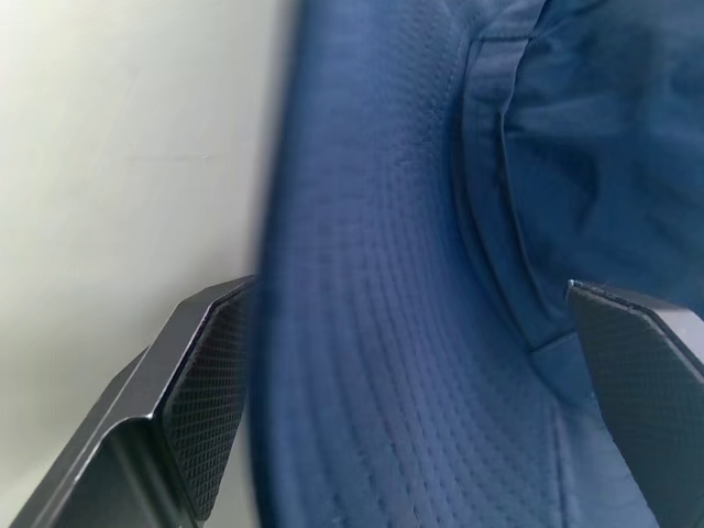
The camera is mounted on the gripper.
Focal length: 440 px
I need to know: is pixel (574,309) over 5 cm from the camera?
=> Yes.
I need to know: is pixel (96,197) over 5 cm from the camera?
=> Yes.
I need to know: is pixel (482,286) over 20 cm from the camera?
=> No.
